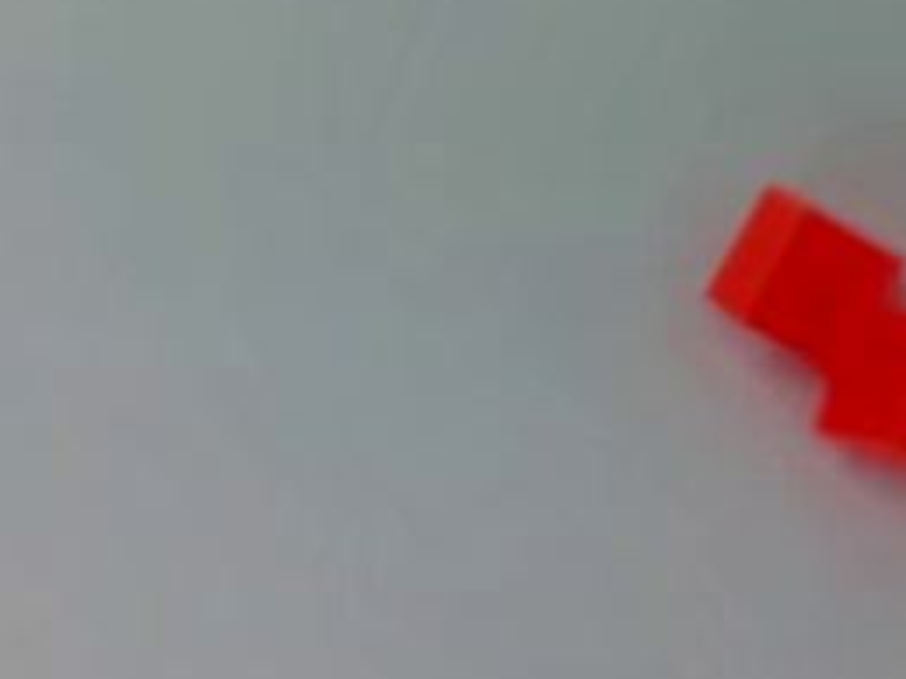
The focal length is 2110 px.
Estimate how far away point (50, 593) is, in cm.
24.9
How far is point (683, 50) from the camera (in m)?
0.26
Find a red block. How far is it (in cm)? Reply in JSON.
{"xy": [806, 281], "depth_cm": 23.9}
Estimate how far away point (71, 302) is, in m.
0.26
